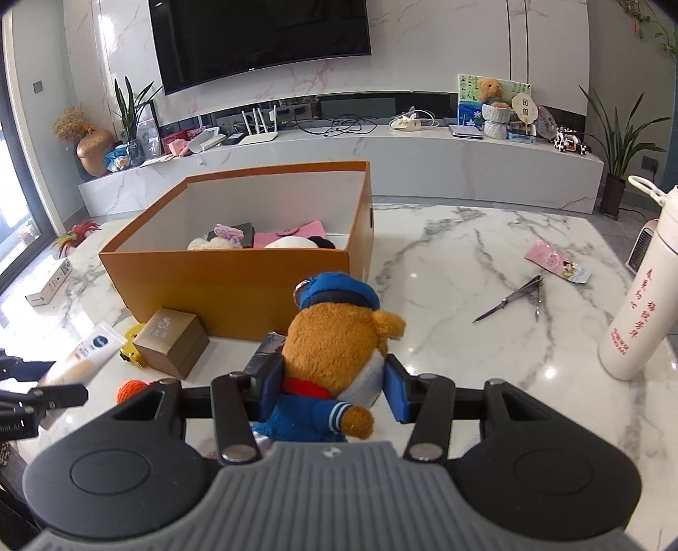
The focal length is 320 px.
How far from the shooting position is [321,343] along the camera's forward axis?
128mm

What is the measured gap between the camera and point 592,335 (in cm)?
27.1

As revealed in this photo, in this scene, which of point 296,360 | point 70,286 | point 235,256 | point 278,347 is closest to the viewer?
point 296,360

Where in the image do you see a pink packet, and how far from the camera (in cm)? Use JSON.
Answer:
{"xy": [555, 262], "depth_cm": 37.0}

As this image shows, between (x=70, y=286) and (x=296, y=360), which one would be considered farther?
(x=70, y=286)

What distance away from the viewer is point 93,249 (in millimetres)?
572

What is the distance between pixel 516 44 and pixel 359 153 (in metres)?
1.026

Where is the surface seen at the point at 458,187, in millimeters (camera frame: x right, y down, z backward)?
(588, -462, -1376)

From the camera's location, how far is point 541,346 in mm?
276

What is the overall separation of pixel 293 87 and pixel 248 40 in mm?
370

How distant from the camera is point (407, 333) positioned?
31.7cm

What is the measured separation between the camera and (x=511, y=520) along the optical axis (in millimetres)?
34

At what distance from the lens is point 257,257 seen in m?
0.253

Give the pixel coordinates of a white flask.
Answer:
[639,304]

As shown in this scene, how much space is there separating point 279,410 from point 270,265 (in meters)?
0.158

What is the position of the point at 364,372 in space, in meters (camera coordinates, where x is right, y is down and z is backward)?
(0.012, 0.035, -0.123)

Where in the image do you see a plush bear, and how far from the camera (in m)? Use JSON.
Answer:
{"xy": [335, 352], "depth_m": 0.125}

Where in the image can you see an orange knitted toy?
(130, 389)

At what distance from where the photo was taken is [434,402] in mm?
79

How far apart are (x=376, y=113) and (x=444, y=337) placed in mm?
1535

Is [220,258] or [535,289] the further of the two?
[535,289]
